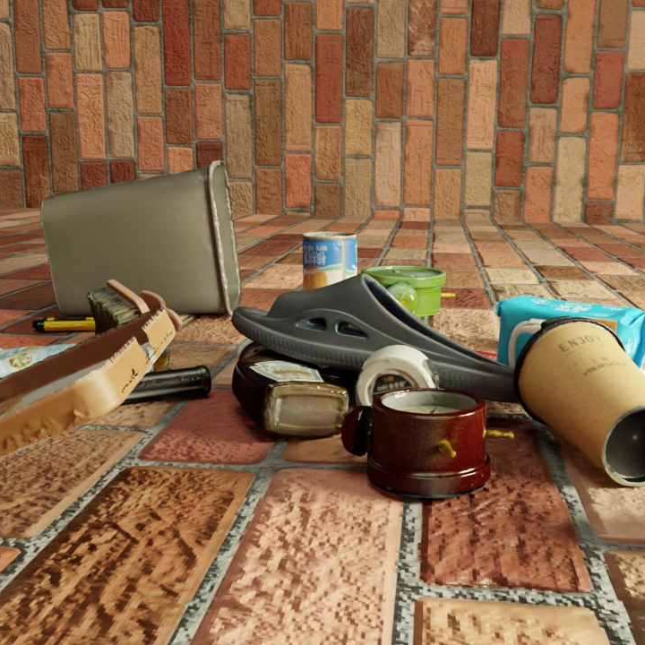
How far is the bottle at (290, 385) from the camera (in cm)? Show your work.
Edges: (232, 375), (343, 419)
Physical size: about 10.1 cm
Size in the image = sqrt((343 - 232)^2 + (419 - 375)^2) = 119 px
Focal length: about 820 px
Distance from the camera = focal length * physical size / size in the image = 820 * 10.1 / 119 = 69.6 cm
